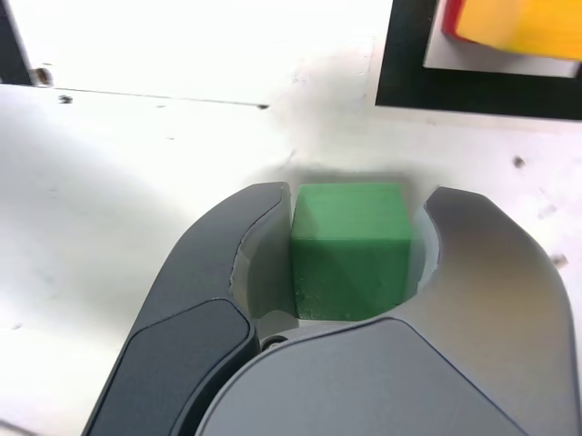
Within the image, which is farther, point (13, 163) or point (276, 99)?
point (13, 163)

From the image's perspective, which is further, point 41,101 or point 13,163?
point 13,163

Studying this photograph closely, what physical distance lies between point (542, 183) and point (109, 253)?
255mm

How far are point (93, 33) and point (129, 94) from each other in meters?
0.029

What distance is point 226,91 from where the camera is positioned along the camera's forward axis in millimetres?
168

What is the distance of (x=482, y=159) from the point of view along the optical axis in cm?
17.2

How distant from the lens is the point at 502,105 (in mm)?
158

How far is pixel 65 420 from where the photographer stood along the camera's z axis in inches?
14.57

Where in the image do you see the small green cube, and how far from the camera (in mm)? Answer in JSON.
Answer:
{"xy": [350, 250], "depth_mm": 118}

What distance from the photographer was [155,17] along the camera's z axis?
0.155 m

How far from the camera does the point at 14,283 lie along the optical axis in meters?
0.261

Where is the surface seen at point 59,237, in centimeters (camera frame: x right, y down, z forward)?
(-15.0, 1.2, 23.1)

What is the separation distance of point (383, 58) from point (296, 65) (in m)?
0.038

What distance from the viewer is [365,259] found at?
11.9 centimetres

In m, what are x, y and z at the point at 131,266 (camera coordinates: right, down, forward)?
(-0.105, 0.032, 0.237)

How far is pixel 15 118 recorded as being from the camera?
0.618 ft

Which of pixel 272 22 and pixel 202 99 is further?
pixel 202 99

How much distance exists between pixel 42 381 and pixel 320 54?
1.248ft
